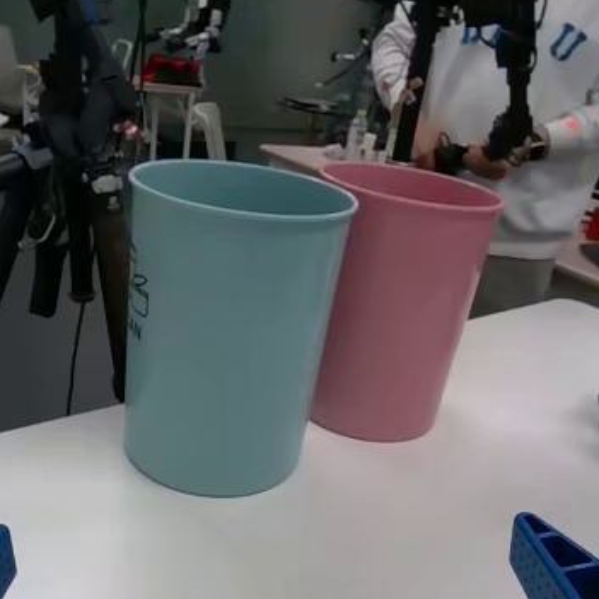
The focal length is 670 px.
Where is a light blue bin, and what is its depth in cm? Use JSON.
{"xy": [229, 299], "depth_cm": 39.7}
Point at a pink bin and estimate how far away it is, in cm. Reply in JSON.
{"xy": [412, 268], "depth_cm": 50.2}
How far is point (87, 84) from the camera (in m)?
0.570
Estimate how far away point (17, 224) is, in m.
0.626
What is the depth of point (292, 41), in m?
5.348
